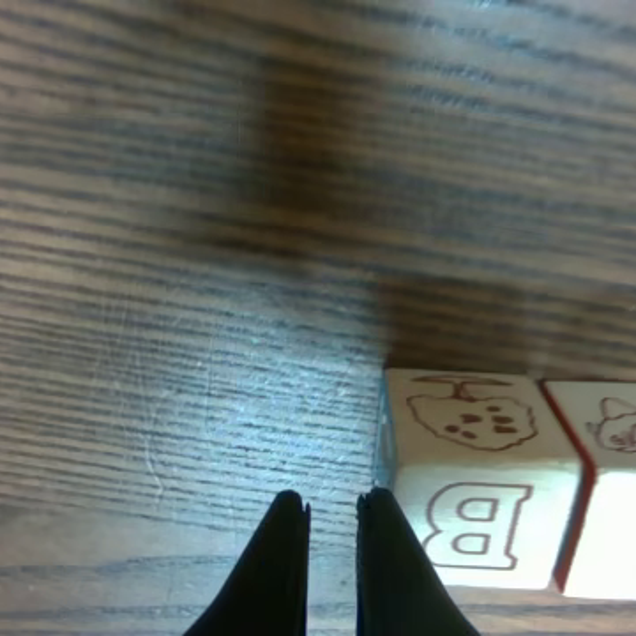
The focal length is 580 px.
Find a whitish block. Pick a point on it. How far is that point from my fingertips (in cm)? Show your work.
Where the fingertips would meet: pixel (318, 522), depth ≈ 9.5 cm
Whitish block: pixel (481, 461), depth ≈ 9.2 cm
Forward = object depth − fingertip depth = 9.2 − 9.5 = -0.3 cm
Right of the fingertips ≈ 2.6 cm
Down from the fingertips ≈ -1.1 cm
Straight-line distance = √(forward² + right² + down²) = √((-0.3)² + 2.6² + (-1.1)²) = 2.8 cm
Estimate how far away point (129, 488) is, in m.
0.13
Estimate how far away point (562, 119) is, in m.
0.10
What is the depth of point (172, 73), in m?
0.10
